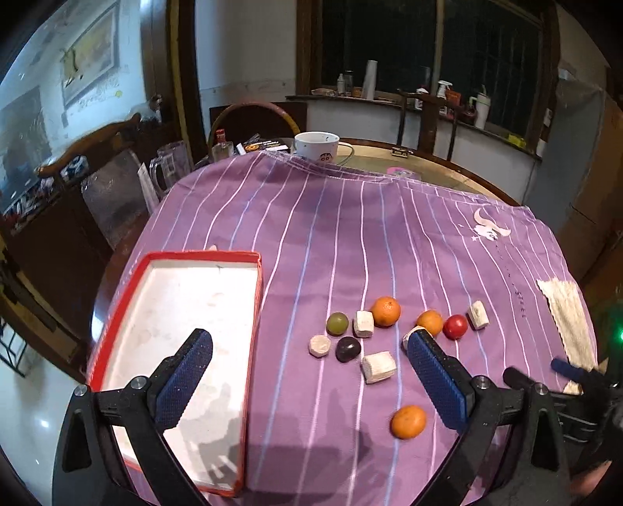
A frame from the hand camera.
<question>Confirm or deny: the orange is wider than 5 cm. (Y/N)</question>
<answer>N</answer>
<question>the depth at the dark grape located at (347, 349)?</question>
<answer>It's 24.1 cm away.</answer>
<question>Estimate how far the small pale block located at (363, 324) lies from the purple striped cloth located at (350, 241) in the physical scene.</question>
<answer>Somewhere around 16.2 cm.</answer>
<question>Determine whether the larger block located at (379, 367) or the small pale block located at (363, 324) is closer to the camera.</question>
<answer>Closer: the larger block</answer>
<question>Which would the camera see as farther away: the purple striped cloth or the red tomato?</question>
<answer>The farther one is the purple striped cloth.</answer>
